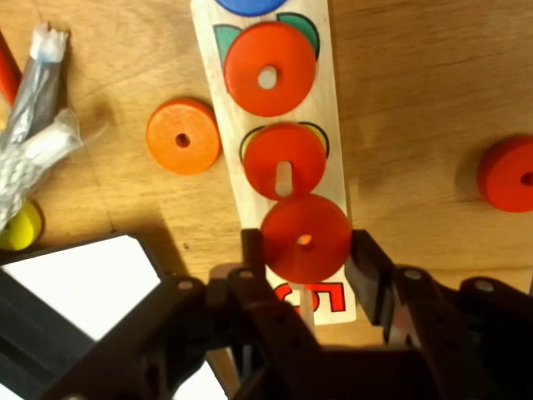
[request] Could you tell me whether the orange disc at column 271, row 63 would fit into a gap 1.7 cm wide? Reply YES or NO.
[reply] NO
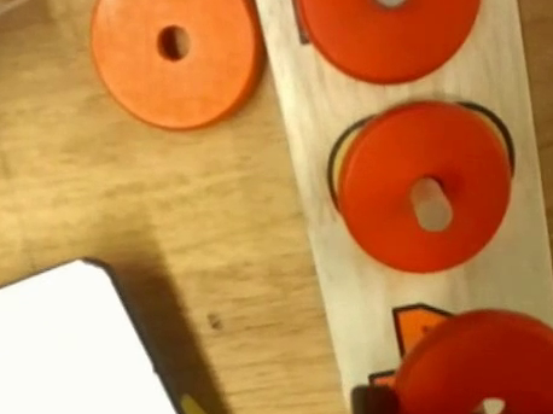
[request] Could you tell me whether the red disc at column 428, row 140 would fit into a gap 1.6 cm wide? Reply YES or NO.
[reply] NO
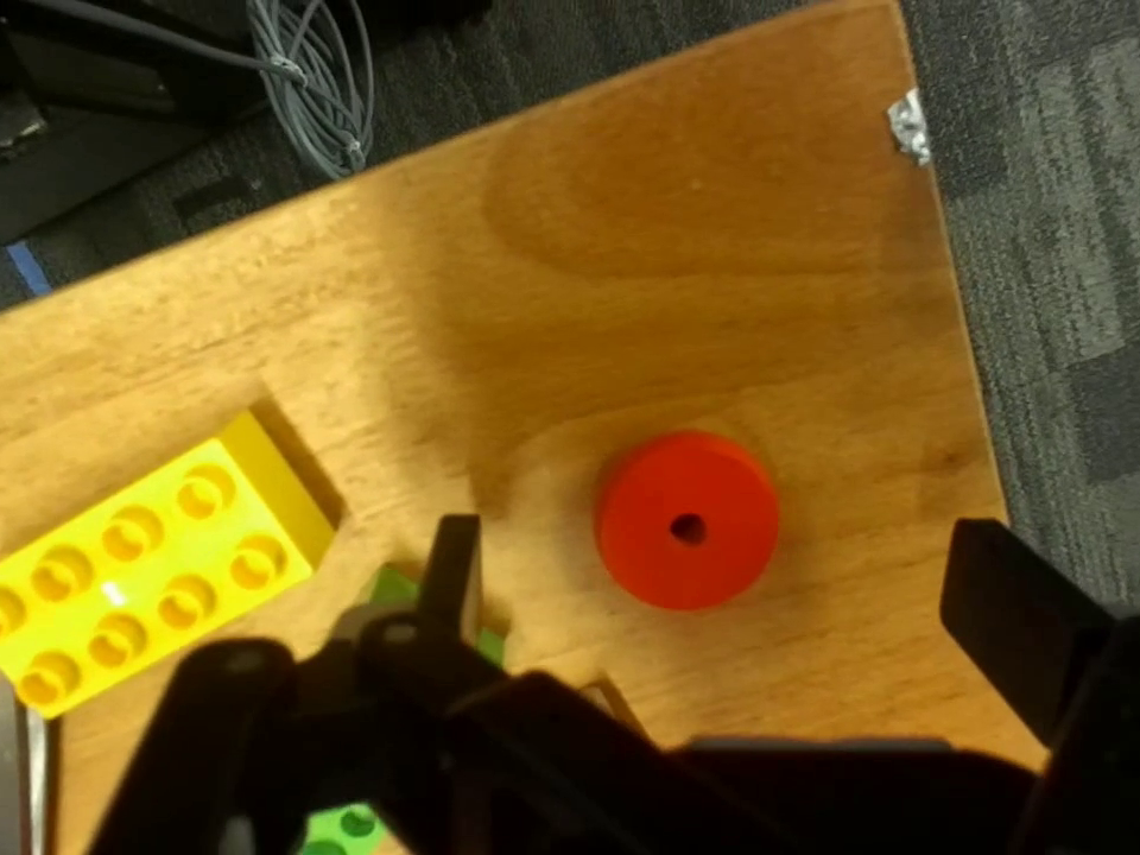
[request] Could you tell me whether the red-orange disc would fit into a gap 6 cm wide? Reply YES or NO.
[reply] YES
